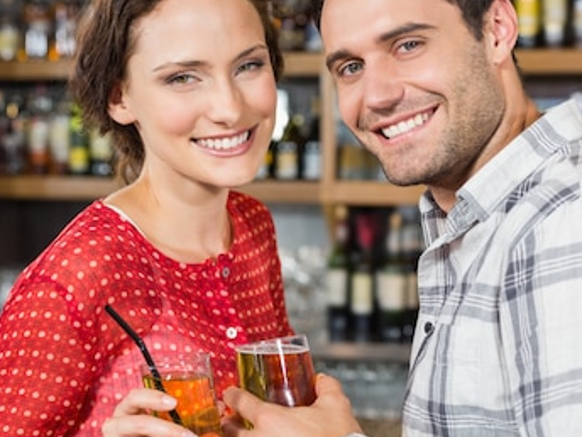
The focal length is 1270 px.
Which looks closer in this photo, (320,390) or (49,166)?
(320,390)

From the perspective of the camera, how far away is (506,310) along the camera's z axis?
1175 millimetres

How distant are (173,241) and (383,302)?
99.5 inches

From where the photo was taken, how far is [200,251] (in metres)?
1.67

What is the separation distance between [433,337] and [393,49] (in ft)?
1.02

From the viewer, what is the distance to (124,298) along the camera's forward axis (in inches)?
57.7

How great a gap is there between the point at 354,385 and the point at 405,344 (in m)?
0.21

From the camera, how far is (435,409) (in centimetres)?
126

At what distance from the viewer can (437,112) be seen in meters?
1.36

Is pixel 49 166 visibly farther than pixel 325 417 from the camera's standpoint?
Yes

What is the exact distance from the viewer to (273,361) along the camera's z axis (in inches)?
52.8

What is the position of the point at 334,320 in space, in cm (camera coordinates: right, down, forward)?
(14, 34, 420)

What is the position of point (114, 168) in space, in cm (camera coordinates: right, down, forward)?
(-27, -7, 194)

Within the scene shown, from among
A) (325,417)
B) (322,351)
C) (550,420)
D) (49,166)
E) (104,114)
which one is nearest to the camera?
(550,420)

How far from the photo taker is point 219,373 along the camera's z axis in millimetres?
1528

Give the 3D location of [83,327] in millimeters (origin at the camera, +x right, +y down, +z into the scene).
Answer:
(-228, 121, 1423)

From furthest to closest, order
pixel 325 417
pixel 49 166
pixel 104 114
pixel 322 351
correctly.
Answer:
pixel 49 166 > pixel 322 351 > pixel 104 114 > pixel 325 417

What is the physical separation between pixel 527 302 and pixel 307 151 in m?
3.16

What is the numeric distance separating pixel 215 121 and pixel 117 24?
18 cm

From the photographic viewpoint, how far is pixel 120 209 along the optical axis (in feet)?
5.21

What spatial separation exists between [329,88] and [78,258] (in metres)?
2.72

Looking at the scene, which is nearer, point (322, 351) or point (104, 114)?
point (104, 114)

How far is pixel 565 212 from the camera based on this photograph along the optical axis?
3.77ft
